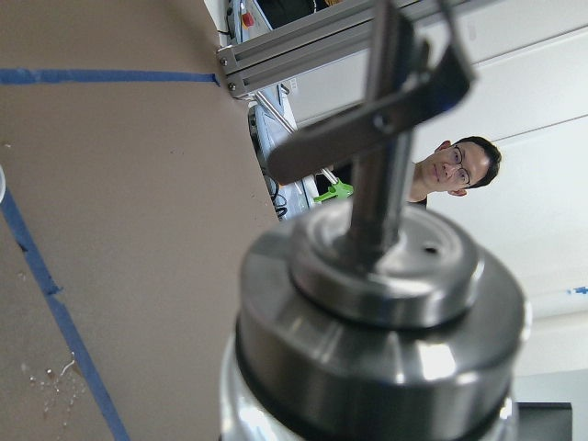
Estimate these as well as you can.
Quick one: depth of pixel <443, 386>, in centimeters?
11.8
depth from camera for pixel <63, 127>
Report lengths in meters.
0.288
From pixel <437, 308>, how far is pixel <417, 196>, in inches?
58.6
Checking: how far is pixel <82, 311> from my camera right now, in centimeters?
26.6
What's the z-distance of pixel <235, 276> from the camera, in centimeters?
46.8
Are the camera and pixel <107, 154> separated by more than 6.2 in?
yep
